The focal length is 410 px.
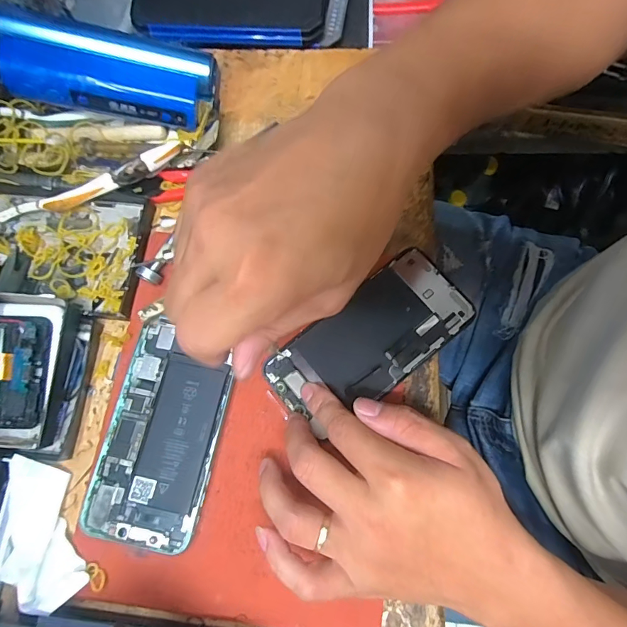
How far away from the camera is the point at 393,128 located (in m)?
0.17

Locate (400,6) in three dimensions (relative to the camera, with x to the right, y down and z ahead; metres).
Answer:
(0.086, -0.297, 0.413)

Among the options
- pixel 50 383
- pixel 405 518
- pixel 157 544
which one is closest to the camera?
pixel 405 518

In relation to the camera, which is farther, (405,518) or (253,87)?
(253,87)

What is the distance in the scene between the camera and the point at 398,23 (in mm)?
414

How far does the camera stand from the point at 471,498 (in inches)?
8.14

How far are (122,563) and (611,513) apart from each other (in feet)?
1.11

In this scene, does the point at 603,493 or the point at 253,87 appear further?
the point at 253,87

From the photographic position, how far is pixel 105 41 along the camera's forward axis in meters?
0.33

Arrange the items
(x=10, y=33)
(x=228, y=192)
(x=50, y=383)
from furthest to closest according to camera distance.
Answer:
(x=10, y=33), (x=50, y=383), (x=228, y=192)

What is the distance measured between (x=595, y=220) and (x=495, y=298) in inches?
16.90

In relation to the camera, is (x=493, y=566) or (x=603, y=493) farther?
(x=603, y=493)

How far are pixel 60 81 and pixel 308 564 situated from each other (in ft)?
1.16

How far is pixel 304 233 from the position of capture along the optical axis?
15.9 cm

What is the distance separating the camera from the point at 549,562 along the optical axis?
213 mm

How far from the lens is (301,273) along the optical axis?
15.8 centimetres

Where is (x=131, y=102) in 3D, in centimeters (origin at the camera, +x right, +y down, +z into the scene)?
(-13.3, -15.4, 32.0)

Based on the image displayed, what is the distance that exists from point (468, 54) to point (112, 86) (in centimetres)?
25.2

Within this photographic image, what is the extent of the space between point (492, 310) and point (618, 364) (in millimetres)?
176

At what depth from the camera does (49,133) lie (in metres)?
0.34

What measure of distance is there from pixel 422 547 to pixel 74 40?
40.9 centimetres

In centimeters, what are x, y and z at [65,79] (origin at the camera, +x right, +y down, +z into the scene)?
(-17.2, -16.2, 30.7)

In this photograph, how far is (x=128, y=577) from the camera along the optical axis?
0.25 metres
